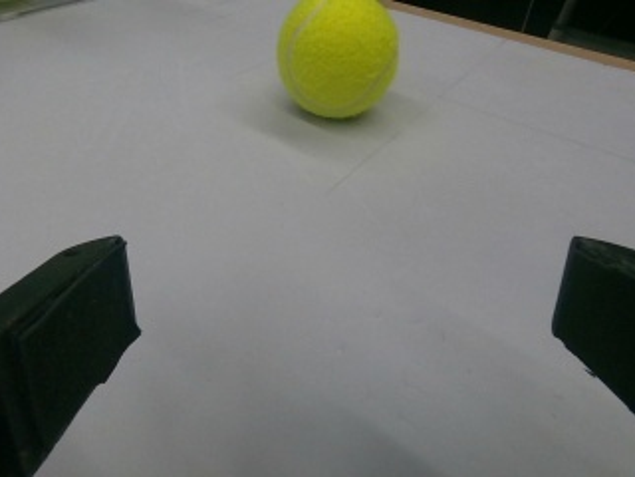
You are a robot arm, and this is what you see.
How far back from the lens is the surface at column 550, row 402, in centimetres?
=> Roughly 13.4 cm.
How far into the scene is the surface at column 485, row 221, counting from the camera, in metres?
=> Around 0.194 m.
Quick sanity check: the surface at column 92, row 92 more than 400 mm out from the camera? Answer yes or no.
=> no
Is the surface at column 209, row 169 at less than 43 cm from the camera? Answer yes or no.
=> yes
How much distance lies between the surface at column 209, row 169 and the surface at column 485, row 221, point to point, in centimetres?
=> My estimate is 13.0 cm.
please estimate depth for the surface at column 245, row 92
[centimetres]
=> Around 26.8 cm.
